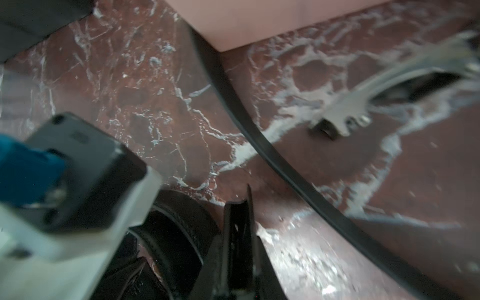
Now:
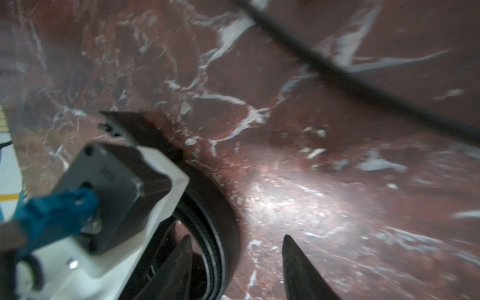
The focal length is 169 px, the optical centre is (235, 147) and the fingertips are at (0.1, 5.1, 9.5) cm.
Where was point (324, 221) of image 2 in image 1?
out of view
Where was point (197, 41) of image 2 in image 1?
[210, 150]
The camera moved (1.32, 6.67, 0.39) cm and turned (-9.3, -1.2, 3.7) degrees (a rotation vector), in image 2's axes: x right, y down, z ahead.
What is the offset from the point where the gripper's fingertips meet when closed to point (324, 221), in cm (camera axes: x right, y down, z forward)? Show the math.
Same point in image 1: out of view, so can't triangulate
Estimated depth ≈ 13.7 cm
Right of the camera ≈ 7.2 cm
Down from the camera ≈ 5.6 cm
Offset = (right, down, depth) - fingertips = (7.2, 5.6, 13.7) - (0.1, 5.1, 9.5) = (7.1, 0.5, 4.2) cm
Between the fingers? no
